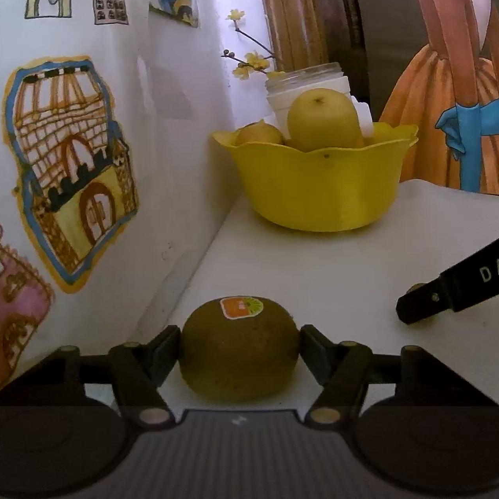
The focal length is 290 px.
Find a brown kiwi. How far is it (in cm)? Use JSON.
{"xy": [240, 359], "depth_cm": 12.6}
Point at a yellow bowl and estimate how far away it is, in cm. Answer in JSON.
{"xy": [332, 189], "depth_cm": 22.8}
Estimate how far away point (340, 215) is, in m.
0.252
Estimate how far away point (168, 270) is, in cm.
20.7
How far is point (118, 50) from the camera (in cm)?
13.2
